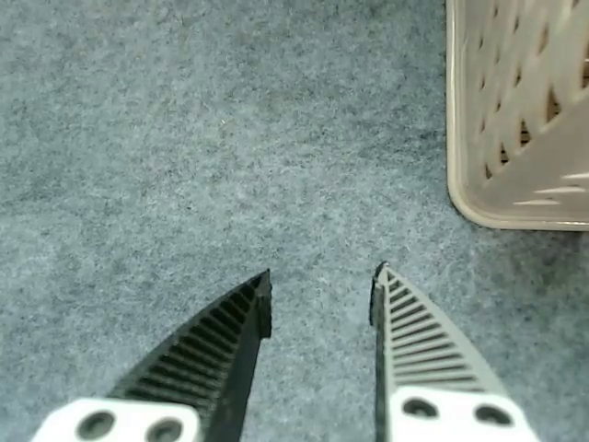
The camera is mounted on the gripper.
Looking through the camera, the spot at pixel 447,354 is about 8.9 centimetres away.
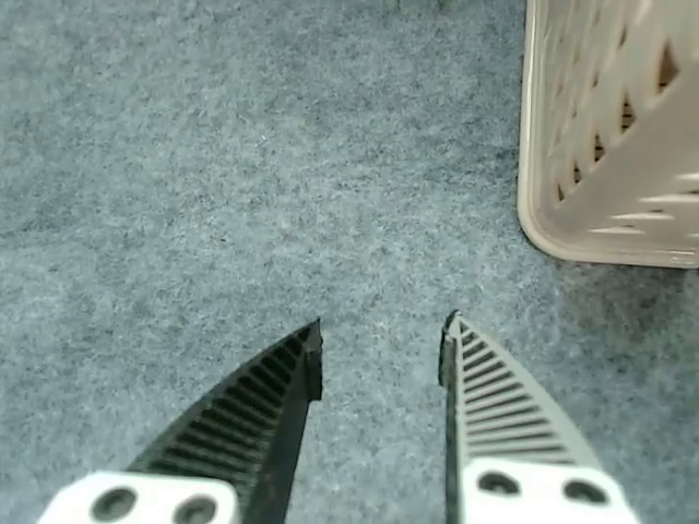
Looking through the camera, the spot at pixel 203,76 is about 20.2 centimetres away.
